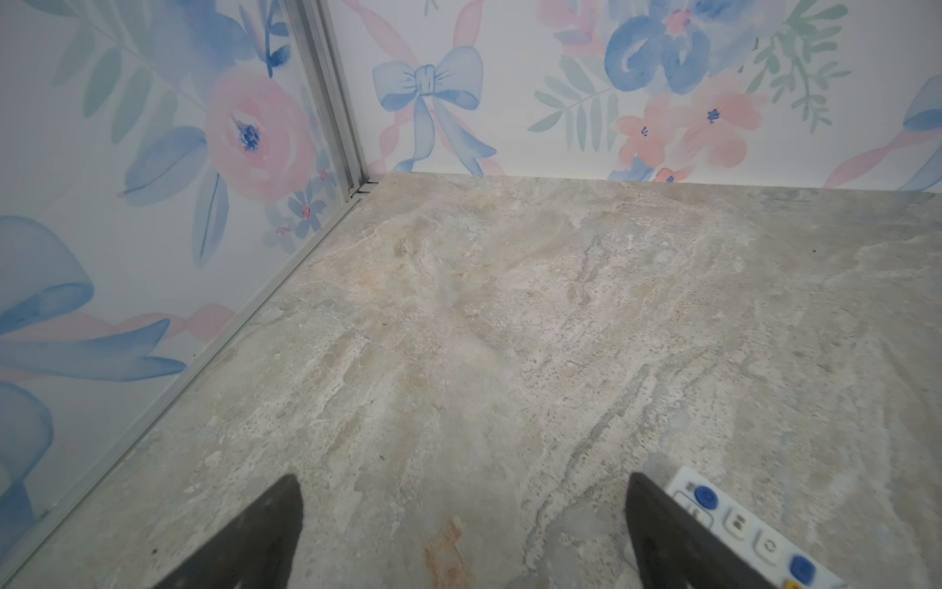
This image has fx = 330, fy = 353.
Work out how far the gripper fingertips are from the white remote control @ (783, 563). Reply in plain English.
Straight-line range from the fingertips to the white remote control @ (783, 563): 136mm.
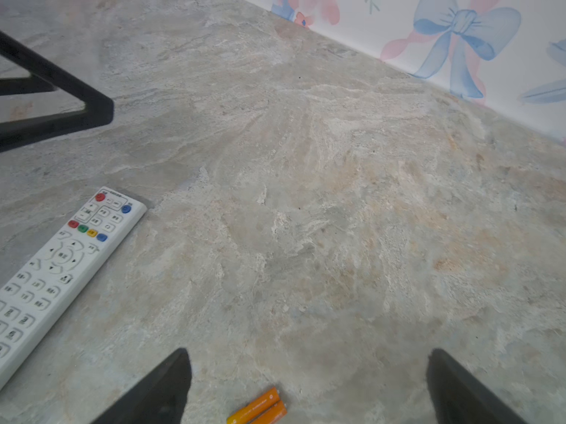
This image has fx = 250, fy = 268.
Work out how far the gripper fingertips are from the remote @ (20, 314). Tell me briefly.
Straight-line range from the fingertips to the remote @ (20, 314): 257mm.
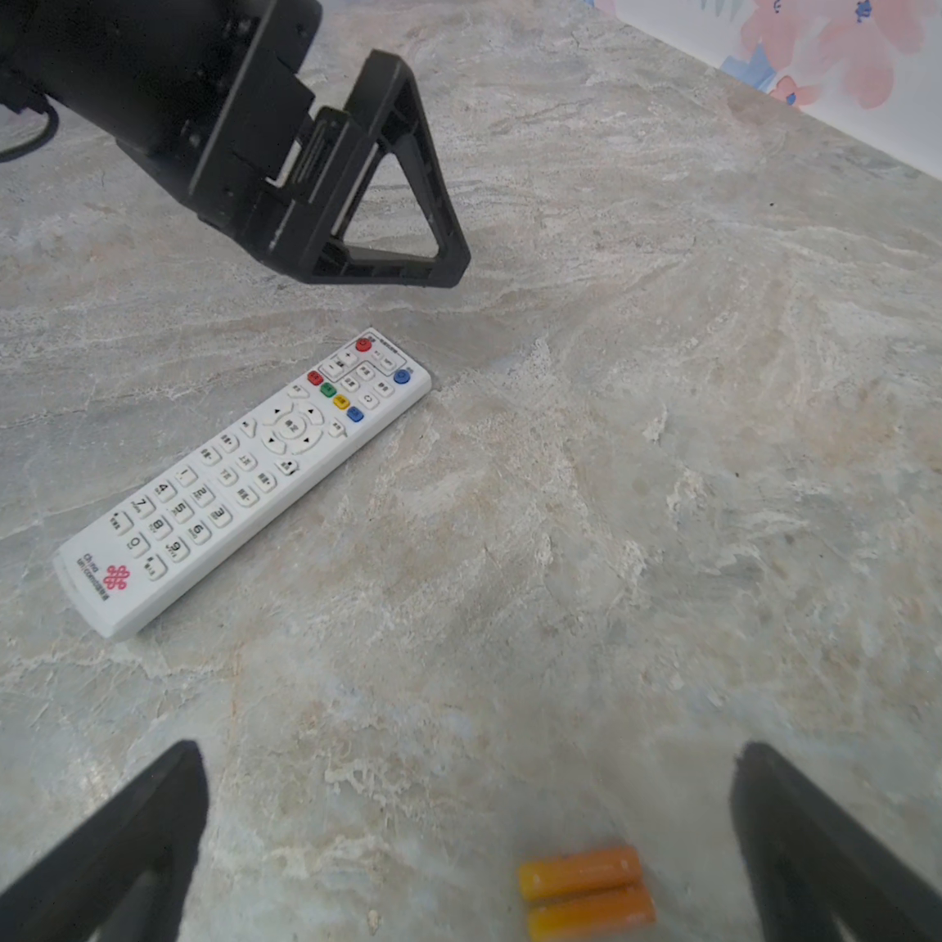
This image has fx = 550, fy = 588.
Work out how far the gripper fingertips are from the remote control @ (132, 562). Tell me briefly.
Straight-line range from the fingertips to the remote control @ (132, 562): 200mm.
